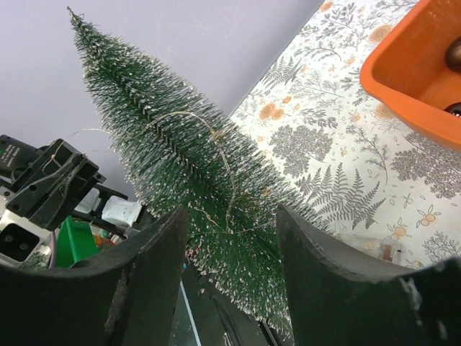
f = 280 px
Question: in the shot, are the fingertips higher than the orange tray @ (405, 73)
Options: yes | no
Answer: no

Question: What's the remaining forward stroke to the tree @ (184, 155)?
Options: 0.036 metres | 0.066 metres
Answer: 0.066 metres

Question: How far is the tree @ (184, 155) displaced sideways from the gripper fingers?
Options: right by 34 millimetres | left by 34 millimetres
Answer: left by 34 millimetres

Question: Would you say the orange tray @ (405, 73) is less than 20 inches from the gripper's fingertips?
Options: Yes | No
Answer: Yes

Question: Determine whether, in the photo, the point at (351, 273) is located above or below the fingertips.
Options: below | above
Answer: below

